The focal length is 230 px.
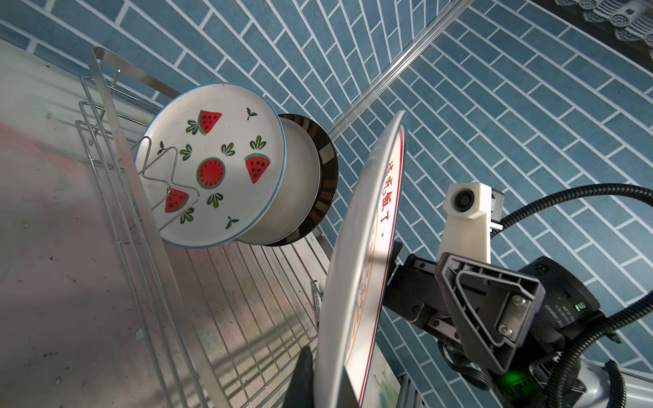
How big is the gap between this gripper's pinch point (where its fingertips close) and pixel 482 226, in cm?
20.4

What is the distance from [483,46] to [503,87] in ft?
0.444

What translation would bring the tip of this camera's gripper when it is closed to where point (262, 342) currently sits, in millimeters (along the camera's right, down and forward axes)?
(-80, 112, 242)

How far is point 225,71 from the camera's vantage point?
50.0 centimetres

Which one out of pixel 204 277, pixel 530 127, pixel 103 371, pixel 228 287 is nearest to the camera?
pixel 103 371

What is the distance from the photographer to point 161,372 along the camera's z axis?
22.1cm

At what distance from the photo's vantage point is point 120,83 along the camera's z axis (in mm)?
424

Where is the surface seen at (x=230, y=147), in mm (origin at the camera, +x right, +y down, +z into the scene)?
(-115, -92, 298)

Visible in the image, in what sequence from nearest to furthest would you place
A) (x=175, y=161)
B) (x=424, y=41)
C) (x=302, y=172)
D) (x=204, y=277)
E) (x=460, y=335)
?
(x=460, y=335) → (x=175, y=161) → (x=204, y=277) → (x=302, y=172) → (x=424, y=41)

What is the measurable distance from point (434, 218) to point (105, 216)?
28.32 inches

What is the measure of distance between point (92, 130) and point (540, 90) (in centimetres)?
95.2

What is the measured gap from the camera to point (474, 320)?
0.145 metres

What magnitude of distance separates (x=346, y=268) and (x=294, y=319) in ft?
1.258

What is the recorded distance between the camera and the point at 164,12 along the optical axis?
1.250 ft

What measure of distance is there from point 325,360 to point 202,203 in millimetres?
273

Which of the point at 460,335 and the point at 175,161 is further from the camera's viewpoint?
the point at 175,161

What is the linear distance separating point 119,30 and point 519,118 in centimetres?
88.6

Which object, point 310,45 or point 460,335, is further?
point 310,45

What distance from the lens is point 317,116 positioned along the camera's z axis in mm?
758

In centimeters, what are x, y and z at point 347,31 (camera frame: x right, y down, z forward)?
(7.5, -45.2, 57.6)

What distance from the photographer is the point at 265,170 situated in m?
0.284

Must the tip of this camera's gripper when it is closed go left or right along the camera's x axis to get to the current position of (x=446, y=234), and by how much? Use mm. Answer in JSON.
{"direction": "right", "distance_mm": 135}

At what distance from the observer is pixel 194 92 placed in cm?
30.9

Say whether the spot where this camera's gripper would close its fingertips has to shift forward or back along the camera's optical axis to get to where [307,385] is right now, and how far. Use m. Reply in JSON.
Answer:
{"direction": "back", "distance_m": 0.023}

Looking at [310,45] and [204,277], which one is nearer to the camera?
[204,277]

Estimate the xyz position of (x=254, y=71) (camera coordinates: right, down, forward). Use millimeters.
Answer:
(-148, -330, 533)

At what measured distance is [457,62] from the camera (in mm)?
685
